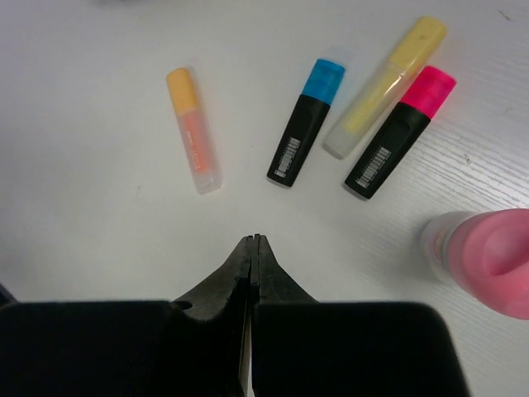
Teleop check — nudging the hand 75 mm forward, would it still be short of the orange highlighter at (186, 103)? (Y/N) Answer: Y
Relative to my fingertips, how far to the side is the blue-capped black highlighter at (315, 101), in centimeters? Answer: Right 4.5 cm
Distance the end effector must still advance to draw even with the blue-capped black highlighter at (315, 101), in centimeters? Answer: 14.5 cm
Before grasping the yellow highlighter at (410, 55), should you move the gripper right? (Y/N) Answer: Y
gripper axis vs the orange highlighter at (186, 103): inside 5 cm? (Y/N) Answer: N
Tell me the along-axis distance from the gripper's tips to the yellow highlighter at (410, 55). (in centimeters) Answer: 15.1 cm
